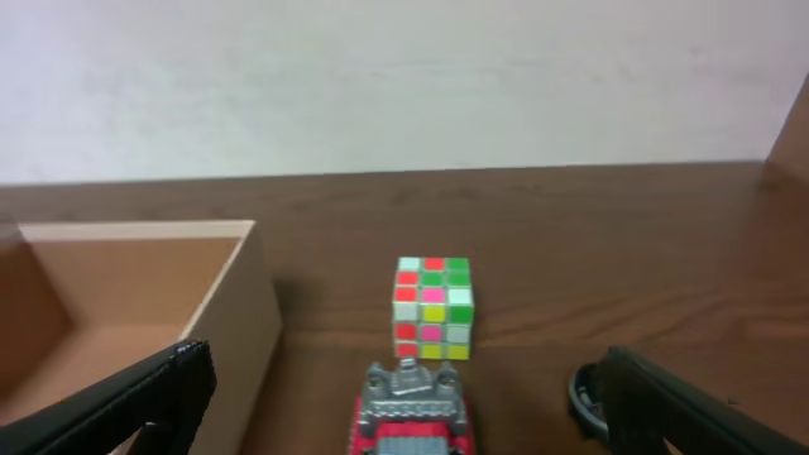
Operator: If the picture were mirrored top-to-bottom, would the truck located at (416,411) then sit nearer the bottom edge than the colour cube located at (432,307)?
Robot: no
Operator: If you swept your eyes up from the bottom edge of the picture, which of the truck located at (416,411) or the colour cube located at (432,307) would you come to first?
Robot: the truck
